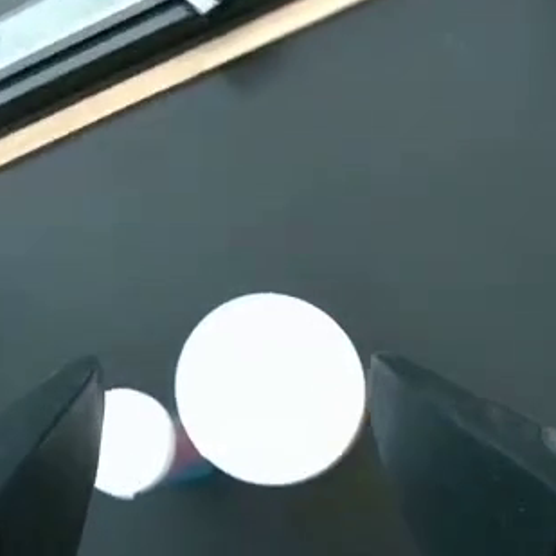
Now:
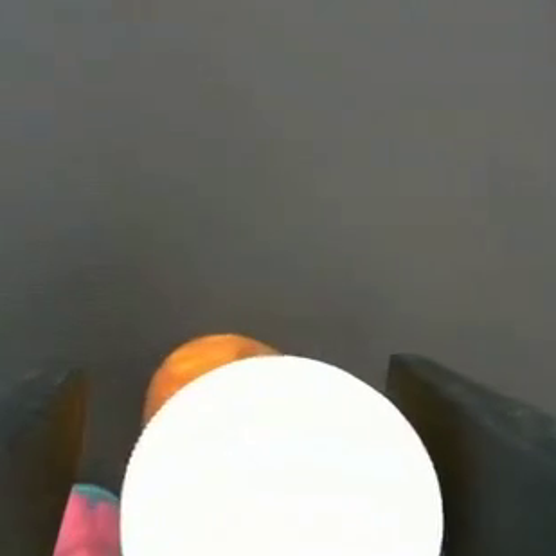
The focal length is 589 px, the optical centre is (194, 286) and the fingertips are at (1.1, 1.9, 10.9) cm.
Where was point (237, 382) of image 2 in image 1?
[236, 313]
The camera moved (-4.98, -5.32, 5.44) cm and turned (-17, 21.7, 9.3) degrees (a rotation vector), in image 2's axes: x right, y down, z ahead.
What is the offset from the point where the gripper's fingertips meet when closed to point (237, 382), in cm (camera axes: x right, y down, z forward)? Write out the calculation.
Same point in image 1: (236, 313)
Lens distortion: small
Corrected for the turn = (236, 313) rotated by (17, -21.7, -9.3) degrees = (-7, 142)
Disparity in x = -7 - 237 = -244 px
Pixels from centre = -7 - 194 = -201 px
Depth = (focal length * move right - pixels from centre * move ahead) / disparity = (589 * (-4.98) - (-201) * 5.44) / (-244) = (-2933.22 - (-1093.44)) / (-244) = -1839.78 / (-244) = 7.5 cm
Right of the camera = (x - centre x) * depth / focal length = (237 - 194) * 7.5 / 589 = 0.5 cm
Down from the camera = (y - centre y) * depth / focal length = (382 - 286) * 7.5 / 589 = 1.2 cm
From the fingertips = (right, down, depth) - fingertips = (0.5, 1.2, 7.5) - (1.1, 1.9, 10.9) = (-0.6, -0.7, -3.4) cm
Would the fingertips close on that exact spot? maybe
